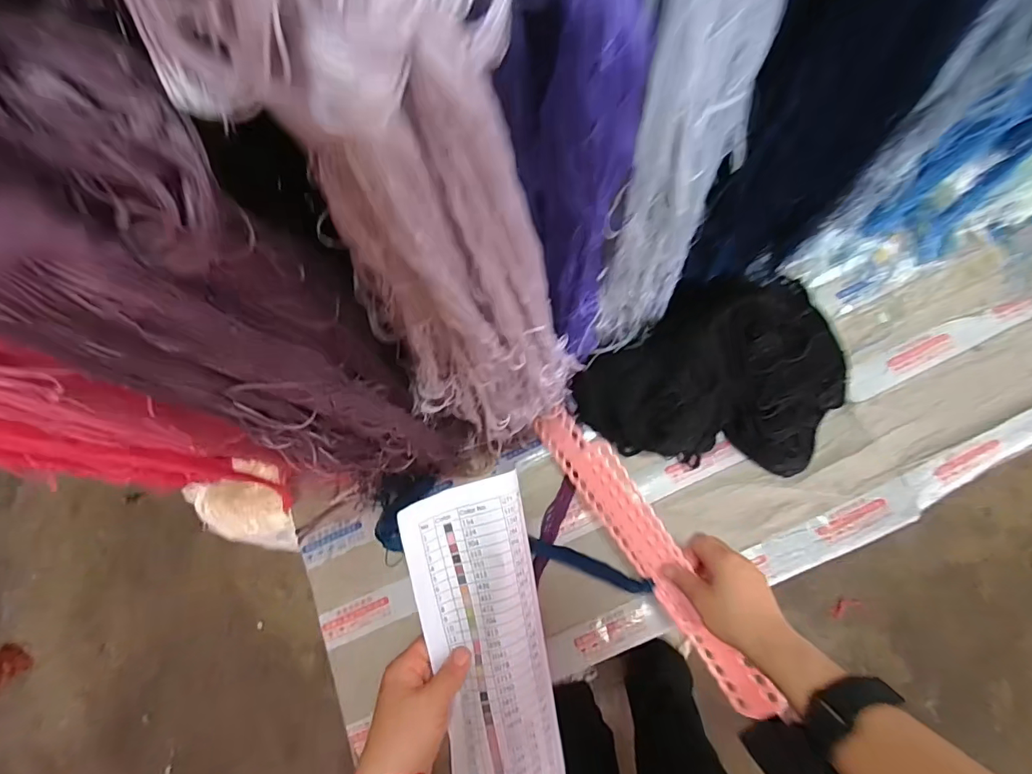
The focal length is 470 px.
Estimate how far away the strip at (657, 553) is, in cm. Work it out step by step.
Edges: (551, 413), (772, 717)
Actual size ≈ 40.7 cm
Apparent size = sqrt((772 - 551)^2 + (717 - 413)^2) = 376 px
Distance = focal length * actual size / apparent size = 470 * 40.7 / 376 = 50.9 cm
